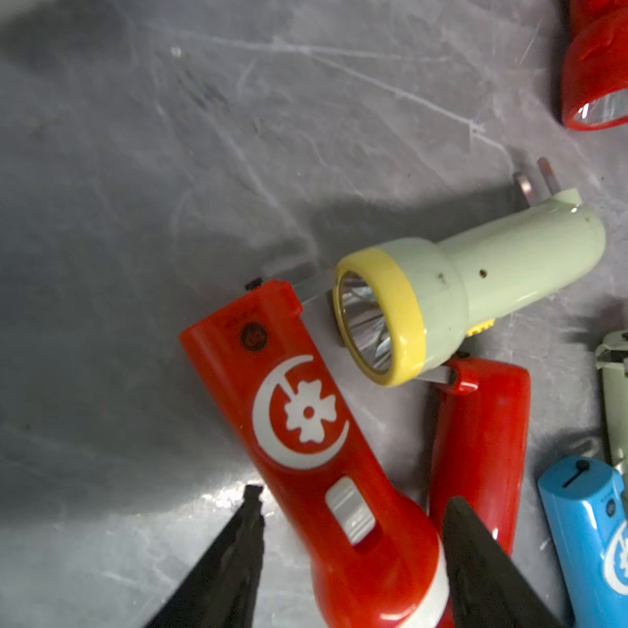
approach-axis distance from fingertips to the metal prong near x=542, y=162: 12.2 cm
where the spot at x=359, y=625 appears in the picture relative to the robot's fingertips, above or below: Below
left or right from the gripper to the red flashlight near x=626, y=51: Right
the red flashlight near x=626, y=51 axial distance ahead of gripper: 11.9 cm
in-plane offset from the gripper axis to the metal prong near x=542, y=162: Right by 8.9 cm, then up by 7.3 cm
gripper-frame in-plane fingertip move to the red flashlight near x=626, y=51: Right by 11.3 cm, then up by 11.5 cm
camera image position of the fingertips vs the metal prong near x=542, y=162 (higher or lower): Lower
